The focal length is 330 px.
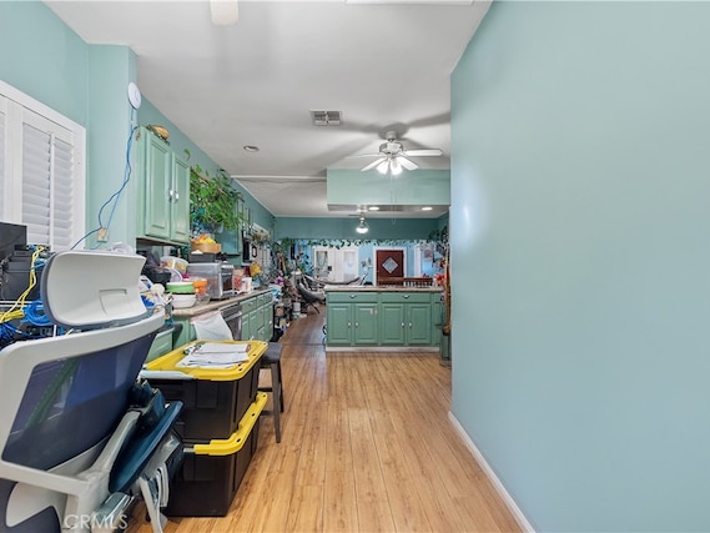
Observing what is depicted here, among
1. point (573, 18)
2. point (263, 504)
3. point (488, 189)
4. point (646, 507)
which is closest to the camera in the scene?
point (646, 507)

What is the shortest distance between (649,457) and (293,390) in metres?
2.70

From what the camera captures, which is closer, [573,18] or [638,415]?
[638,415]

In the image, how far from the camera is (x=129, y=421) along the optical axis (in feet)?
2.78

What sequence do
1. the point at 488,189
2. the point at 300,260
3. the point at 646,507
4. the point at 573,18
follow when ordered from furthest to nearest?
the point at 300,260
the point at 488,189
the point at 573,18
the point at 646,507

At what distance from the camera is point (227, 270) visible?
3.52 meters

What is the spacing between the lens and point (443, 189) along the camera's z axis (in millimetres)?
4814

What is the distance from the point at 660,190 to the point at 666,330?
0.35 meters

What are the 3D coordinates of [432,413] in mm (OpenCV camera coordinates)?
(614, 1184, 2708)

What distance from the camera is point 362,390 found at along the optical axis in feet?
10.6

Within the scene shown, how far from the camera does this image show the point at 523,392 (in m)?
1.56

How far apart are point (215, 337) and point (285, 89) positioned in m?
2.04

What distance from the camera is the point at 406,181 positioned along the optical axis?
479cm

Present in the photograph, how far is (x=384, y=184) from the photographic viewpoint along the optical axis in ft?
15.6

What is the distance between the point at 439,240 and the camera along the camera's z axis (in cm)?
758

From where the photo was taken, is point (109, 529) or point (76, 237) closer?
point (109, 529)

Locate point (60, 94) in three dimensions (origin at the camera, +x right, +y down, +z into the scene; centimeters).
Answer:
(-177, -103, 191)

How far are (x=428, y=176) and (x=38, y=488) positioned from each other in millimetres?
4811

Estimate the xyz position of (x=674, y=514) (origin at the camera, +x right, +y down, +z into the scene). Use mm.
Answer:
(781, 609, 856)

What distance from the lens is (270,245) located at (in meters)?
7.53

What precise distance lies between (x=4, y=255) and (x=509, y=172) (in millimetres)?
2463

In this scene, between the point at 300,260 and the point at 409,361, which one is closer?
the point at 409,361

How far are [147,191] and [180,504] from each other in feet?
6.58
